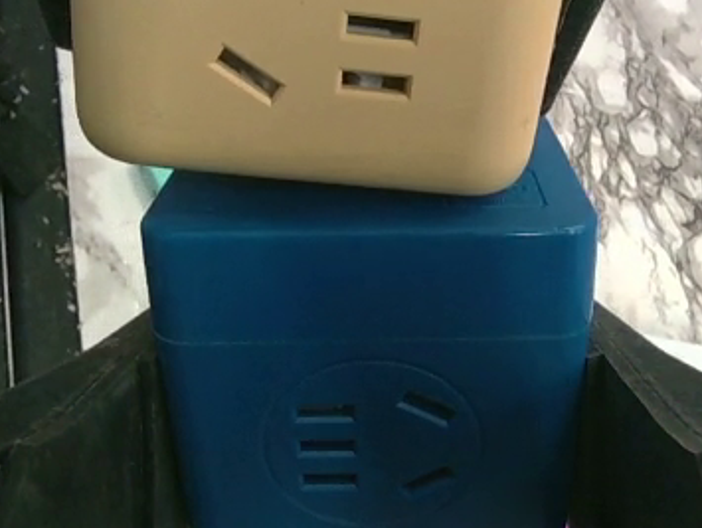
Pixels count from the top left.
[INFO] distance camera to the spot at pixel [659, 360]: 99 millimetres
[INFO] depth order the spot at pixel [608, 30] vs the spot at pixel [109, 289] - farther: The spot at pixel [608, 30]
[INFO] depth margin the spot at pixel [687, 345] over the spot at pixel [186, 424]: 321 millimetres
